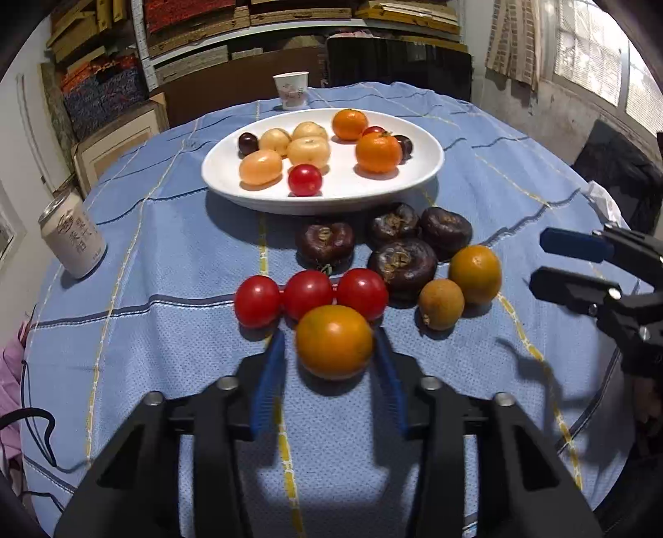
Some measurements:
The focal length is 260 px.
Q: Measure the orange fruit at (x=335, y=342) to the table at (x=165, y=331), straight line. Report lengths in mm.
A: 120 mm
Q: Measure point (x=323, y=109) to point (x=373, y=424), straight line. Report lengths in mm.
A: 386 mm
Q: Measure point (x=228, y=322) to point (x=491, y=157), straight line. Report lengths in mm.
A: 394 mm
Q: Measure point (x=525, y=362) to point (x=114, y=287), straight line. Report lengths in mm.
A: 333 mm
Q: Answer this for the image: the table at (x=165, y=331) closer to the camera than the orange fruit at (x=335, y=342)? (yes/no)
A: No
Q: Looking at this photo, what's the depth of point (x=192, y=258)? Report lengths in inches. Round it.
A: 8 in
